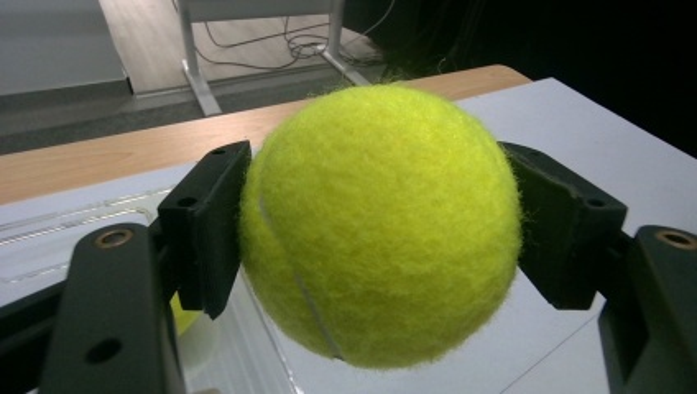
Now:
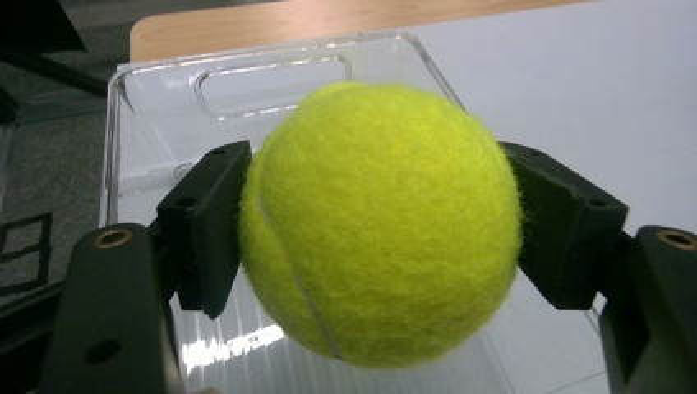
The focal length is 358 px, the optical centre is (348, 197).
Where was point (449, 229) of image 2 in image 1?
moved
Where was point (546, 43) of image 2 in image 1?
hidden
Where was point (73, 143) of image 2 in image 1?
out of view
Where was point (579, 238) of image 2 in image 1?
on the gripper
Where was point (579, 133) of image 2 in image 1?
hidden
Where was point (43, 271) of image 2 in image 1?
out of view
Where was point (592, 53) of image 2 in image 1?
hidden
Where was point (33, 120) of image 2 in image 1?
out of view
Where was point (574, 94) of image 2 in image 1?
hidden
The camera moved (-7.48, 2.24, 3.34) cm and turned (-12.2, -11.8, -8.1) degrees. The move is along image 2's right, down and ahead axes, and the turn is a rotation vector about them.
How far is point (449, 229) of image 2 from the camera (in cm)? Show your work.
Same point in image 1: it moved, so can't triangulate
Depth ≈ 7.3 cm
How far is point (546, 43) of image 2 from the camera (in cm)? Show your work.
Same point in image 1: hidden, so can't triangulate
Depth ≈ 33.0 cm
